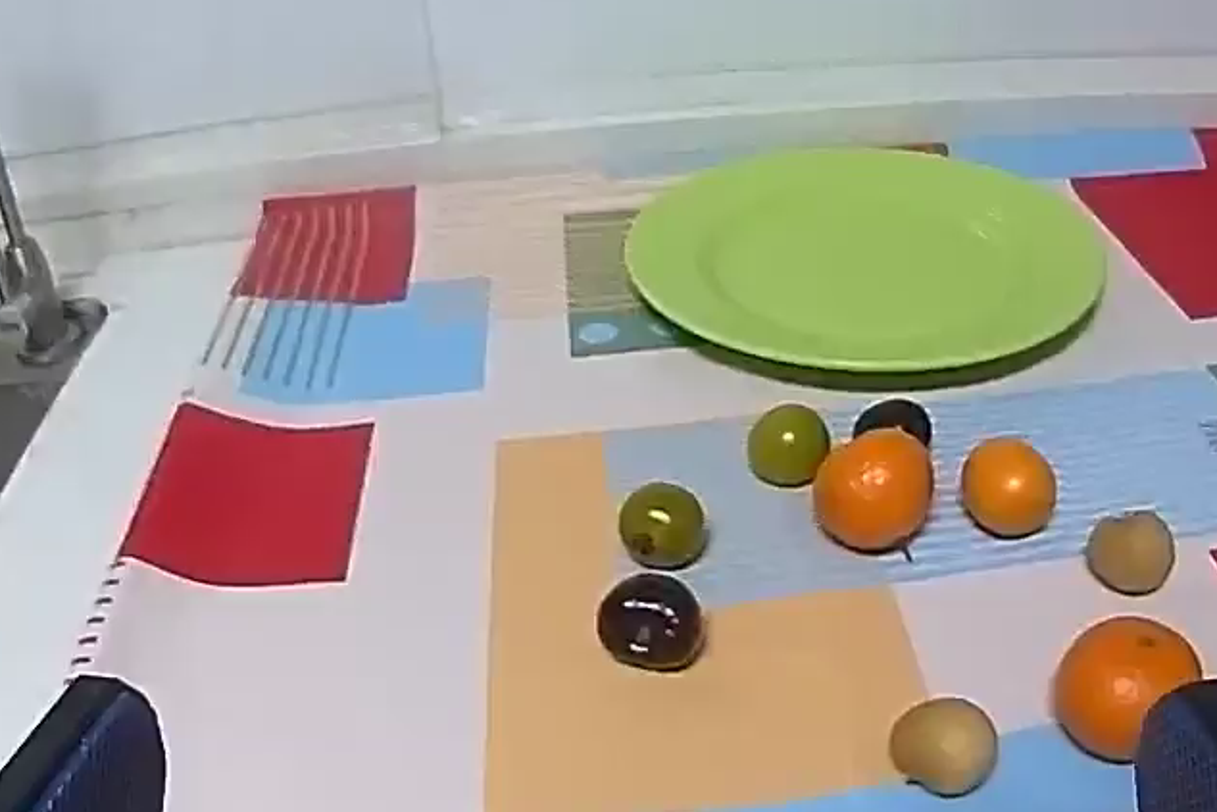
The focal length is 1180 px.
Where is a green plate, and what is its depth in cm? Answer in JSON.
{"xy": [796, 256], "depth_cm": 54.9}
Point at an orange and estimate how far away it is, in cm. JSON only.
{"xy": [1117, 664], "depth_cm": 28.7}
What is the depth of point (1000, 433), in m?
0.430
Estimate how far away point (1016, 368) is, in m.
0.467
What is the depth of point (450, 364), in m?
0.497
